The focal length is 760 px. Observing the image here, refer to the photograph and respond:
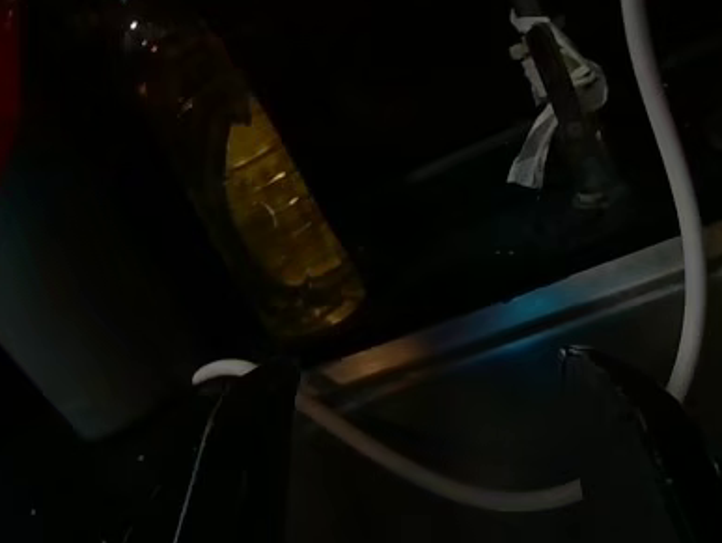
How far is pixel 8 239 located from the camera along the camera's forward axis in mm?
460

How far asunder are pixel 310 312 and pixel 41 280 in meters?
0.172

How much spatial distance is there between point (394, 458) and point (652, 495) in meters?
0.379

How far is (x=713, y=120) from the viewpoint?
0.440 meters

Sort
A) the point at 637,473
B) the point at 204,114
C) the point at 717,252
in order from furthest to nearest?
the point at 204,114
the point at 717,252
the point at 637,473

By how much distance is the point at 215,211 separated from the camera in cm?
50.7

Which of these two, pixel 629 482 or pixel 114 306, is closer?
pixel 629 482

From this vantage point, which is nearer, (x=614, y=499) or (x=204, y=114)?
(x=614, y=499)

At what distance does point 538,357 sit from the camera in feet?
1.402

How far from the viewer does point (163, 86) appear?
461 mm

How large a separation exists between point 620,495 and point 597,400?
14mm

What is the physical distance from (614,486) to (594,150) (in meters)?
0.341

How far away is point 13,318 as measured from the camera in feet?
1.580

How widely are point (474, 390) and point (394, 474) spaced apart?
7.3 centimetres

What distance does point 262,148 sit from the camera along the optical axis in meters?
0.474

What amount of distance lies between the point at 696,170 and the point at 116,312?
1.210 ft

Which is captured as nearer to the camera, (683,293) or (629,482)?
(629,482)

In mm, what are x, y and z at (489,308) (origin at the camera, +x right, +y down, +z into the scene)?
(76, 22, 441)

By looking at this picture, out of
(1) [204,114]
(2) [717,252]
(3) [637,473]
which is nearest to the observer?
(3) [637,473]

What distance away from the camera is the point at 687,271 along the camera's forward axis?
1.263 ft

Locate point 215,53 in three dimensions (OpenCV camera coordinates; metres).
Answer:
(-0.089, -0.134, 0.455)

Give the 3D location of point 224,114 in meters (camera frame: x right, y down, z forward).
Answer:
(-0.085, -0.099, 0.469)

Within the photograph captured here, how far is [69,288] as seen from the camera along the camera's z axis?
0.477 meters
